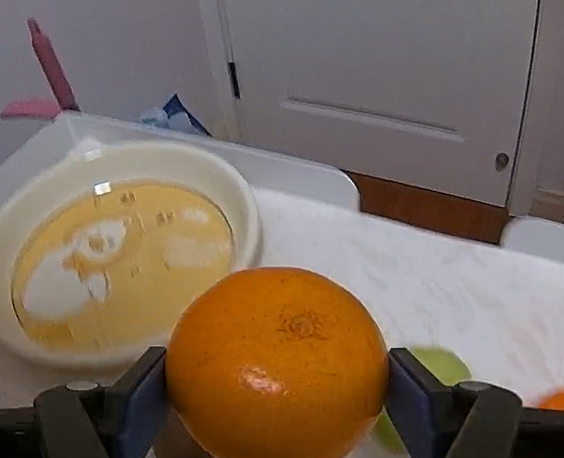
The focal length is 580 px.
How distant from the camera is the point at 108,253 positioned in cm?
39.8

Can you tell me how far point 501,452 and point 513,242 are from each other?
309 mm

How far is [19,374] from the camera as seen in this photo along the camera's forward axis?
0.335 m

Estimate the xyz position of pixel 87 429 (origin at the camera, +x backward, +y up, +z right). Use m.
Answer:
(-0.081, -0.031, -0.030)

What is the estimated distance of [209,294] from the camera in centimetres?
13.3

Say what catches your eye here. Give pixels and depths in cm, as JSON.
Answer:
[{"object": "orange", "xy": [277, 371], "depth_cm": 11.6}, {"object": "bowl", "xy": [112, 256], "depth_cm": 39.4}]

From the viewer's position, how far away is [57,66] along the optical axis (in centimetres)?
60.2

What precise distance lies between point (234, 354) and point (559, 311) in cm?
28.2

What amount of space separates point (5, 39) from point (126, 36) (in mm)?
337

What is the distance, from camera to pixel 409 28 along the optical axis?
47.46 inches

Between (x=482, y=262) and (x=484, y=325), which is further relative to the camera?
(x=482, y=262)

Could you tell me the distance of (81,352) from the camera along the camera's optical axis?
33.8 centimetres

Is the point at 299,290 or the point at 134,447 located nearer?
the point at 134,447

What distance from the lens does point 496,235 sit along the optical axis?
1.388 m

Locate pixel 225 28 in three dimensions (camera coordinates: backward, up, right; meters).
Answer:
(-1.425, 0.520, -0.146)

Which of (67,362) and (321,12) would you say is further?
(321,12)

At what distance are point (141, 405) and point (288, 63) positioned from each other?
1.394 m

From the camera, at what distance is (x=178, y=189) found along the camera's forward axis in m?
0.433
